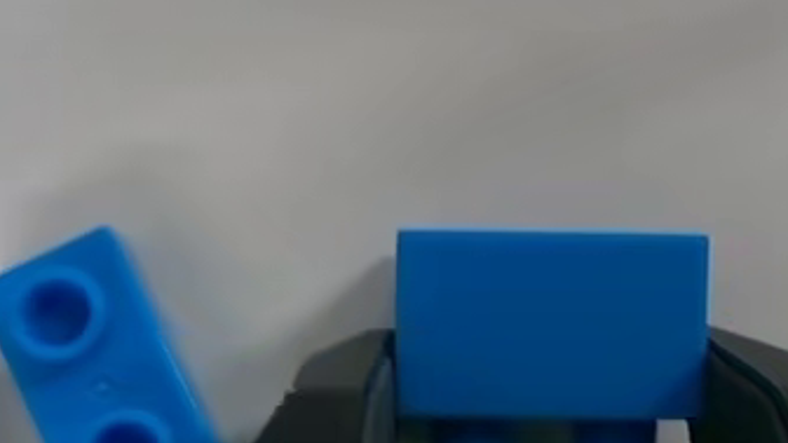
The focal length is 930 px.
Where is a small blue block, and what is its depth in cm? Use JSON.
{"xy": [578, 326], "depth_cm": 9.6}
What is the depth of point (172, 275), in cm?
10.7
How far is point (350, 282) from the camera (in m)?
0.105
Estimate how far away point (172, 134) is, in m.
0.110
